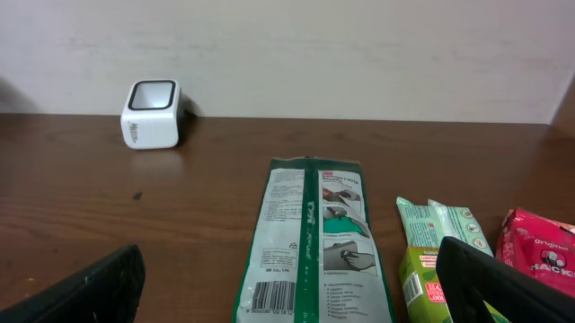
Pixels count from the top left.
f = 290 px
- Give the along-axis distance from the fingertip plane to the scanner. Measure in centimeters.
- 38.8 cm
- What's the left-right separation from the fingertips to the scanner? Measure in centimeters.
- left 21.6 cm
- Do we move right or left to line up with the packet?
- right
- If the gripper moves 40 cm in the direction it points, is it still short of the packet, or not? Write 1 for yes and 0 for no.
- 0
